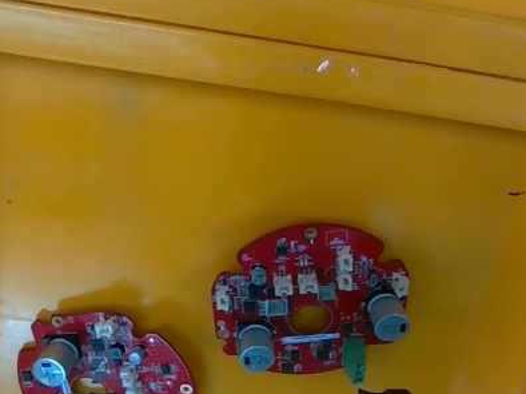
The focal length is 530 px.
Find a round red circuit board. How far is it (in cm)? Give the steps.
Pixel: (338, 273)
Opposite edges: (212, 298), (406, 298)
Size in pixels = 406 − 212 = 194 px
Physical size ≈ 9.1 cm
Distance = focal length × physical size / size in pixels = 530 × 9.1 / 194 = 24.9 cm
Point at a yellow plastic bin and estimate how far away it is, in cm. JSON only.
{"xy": [144, 23], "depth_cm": 15.4}
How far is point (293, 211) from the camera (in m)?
0.243
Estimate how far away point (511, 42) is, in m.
0.158
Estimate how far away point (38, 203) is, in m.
0.239
